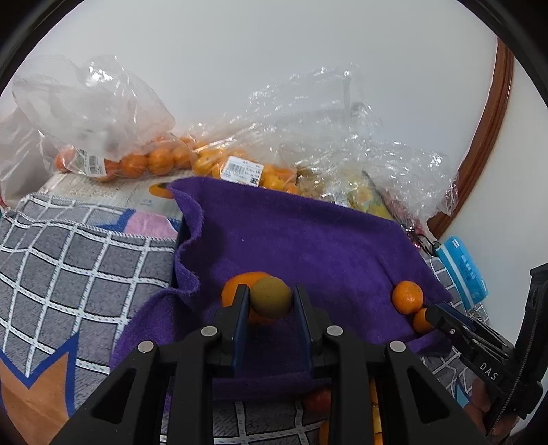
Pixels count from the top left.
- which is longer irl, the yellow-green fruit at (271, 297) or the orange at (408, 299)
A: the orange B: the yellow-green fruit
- A
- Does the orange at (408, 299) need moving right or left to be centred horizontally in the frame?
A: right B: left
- B
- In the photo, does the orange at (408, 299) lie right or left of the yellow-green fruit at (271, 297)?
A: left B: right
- B
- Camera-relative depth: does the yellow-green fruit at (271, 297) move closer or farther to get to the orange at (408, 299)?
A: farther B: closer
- A
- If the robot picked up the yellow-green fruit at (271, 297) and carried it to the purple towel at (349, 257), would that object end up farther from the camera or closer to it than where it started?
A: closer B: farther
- B
